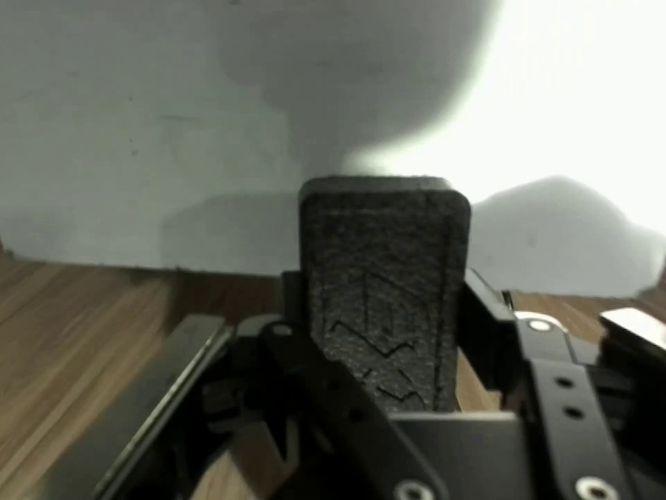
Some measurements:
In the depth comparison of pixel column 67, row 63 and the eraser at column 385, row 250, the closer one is the eraser at column 385, row 250.
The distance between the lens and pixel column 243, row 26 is 19.9 centimetres.
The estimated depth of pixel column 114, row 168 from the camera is 22.0 centimetres.
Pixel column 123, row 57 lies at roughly 20.4 centimetres from the camera.
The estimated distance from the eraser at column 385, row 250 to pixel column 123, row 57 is 13.5 centimetres.
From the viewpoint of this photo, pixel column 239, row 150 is 21.6 centimetres away.
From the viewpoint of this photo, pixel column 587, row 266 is 23.2 centimetres away.
